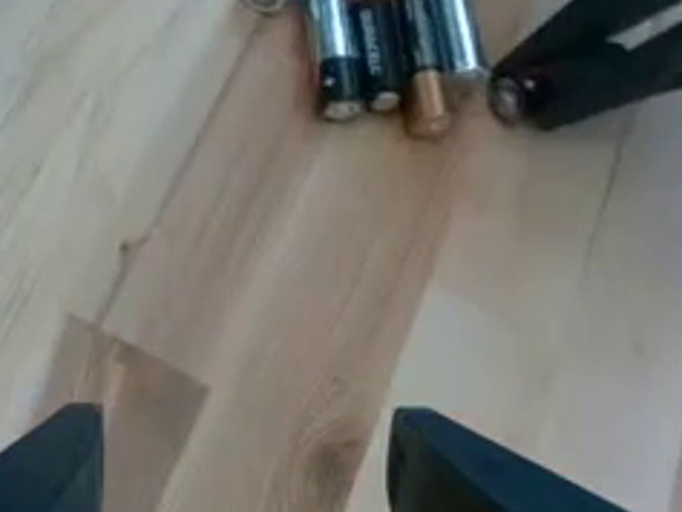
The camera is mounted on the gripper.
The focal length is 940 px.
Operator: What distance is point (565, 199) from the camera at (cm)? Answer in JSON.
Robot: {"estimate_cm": 30.4}
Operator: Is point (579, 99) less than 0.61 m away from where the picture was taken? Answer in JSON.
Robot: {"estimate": true}
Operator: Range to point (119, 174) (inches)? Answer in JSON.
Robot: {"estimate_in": 9.7}
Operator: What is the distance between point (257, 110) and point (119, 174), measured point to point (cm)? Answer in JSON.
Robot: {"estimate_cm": 4.8}
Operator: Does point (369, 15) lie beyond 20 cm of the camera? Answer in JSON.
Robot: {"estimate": true}
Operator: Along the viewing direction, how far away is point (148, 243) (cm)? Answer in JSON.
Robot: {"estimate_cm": 24.1}
